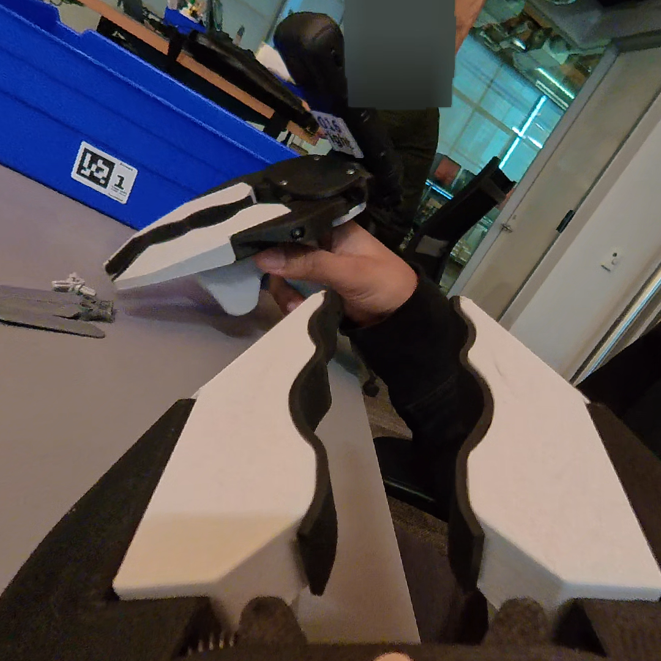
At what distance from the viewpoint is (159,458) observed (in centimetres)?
8.5

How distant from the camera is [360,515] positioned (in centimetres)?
24.8

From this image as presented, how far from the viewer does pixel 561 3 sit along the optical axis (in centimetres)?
374.4

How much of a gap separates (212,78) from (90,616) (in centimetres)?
170.0

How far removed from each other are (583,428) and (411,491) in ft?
1.01

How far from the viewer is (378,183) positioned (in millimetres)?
334

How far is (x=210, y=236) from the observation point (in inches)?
11.19

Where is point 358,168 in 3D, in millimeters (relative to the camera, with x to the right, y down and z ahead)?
(22, -103, 322)

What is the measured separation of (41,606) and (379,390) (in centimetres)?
176.0

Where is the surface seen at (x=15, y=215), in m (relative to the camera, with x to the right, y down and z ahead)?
(-0.196, -0.072, 0.354)

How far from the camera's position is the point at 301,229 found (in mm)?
289

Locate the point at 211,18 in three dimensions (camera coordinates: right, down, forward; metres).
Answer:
(-0.401, -1.115, 1.905)

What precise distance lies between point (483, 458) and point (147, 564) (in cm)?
5.1

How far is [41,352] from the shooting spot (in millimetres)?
248

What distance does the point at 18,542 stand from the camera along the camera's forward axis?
16.5 cm

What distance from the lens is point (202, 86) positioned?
165.0 centimetres
